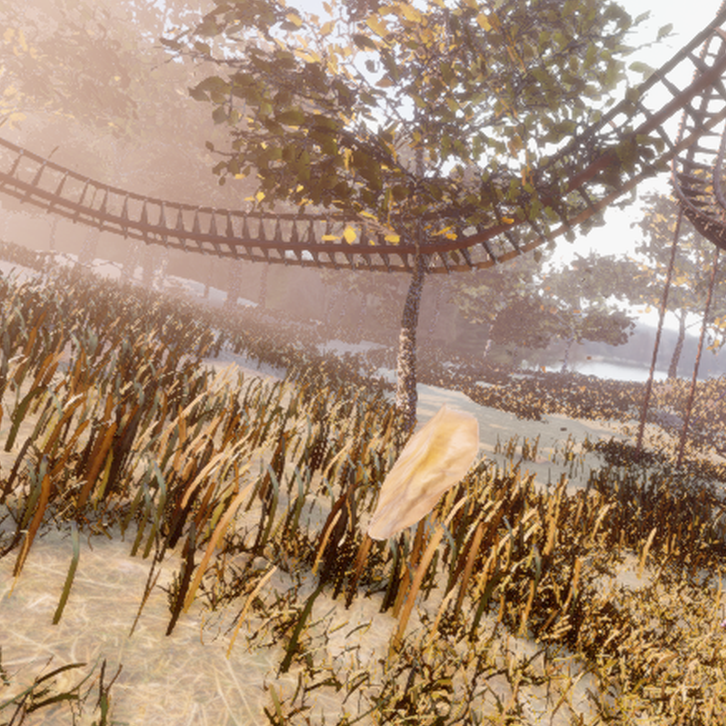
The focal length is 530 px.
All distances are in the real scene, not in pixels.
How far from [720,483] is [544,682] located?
22117mm

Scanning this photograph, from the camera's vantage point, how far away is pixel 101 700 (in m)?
3.37

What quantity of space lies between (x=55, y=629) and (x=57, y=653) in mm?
288

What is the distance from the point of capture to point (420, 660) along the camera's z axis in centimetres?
526

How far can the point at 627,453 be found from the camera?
23.4 m

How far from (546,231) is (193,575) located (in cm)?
1421

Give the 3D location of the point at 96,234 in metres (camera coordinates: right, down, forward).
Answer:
(-27.32, -13.62, 58.36)

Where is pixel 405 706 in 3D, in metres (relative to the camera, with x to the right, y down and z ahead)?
(0.36, 2.67, 4.26)

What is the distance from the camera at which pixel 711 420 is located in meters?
48.6

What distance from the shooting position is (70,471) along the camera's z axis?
6.72 meters

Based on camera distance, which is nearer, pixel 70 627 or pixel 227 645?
pixel 70 627

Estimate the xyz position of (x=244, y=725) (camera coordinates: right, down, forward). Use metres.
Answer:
(-0.77, 2.45, 3.85)

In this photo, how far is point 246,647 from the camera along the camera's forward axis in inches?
185

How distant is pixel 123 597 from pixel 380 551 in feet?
10.3

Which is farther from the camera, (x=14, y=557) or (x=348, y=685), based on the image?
(x=14, y=557)

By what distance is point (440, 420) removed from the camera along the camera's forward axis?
123cm

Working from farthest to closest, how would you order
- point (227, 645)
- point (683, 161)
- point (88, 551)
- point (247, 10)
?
point (683, 161), point (247, 10), point (88, 551), point (227, 645)

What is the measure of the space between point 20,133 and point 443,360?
171 feet

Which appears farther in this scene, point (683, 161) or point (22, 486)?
point (683, 161)

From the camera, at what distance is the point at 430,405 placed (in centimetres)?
3047

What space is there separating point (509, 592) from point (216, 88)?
14585 millimetres

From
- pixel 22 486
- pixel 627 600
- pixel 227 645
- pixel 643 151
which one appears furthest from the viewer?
pixel 643 151

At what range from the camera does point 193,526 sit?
182 inches
